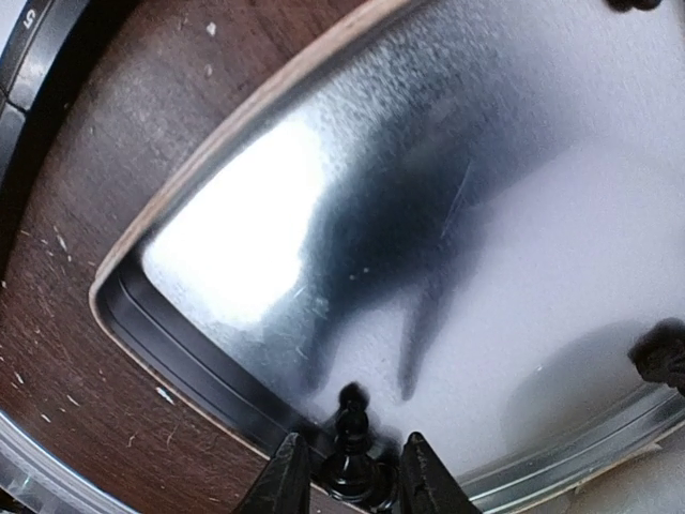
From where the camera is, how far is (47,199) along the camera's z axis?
0.07 meters

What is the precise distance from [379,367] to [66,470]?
0.875 ft

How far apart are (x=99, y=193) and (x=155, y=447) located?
120mm

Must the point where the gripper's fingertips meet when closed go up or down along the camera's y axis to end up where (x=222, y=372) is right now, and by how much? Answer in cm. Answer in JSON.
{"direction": "up", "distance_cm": 2.1}

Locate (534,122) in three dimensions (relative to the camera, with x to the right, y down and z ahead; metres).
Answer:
(0.036, -0.025, 0.061)

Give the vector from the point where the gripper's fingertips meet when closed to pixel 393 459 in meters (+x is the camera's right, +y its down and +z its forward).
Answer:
(0.015, 0.021, 0.027)

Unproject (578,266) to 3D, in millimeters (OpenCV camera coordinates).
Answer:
(56, 3, 76)

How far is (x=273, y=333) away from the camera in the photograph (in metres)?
0.09

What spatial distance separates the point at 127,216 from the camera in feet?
0.25

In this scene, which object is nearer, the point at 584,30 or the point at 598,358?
the point at 584,30

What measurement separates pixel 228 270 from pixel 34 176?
0.06 m

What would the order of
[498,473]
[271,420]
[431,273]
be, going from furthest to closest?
[498,473], [271,420], [431,273]

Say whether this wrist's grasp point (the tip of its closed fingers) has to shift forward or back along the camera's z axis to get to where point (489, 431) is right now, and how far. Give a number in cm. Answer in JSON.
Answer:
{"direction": "forward", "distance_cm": 1.7}

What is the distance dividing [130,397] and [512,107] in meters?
0.15

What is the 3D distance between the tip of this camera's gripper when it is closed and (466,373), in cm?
3.8

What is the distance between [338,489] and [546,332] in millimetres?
76

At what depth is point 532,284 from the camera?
0.08 m

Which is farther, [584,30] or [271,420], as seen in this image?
[271,420]

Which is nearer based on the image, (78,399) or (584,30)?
(584,30)

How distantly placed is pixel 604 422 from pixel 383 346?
104mm

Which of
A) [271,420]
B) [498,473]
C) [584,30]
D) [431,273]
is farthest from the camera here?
[498,473]

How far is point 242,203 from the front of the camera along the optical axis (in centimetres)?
7.3

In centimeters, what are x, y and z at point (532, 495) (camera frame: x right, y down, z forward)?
(7.5, 9.7, 11.2)

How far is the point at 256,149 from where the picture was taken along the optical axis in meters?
0.07

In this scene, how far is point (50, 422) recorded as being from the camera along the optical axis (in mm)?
142

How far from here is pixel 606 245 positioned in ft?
0.24

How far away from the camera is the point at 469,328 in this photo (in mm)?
86
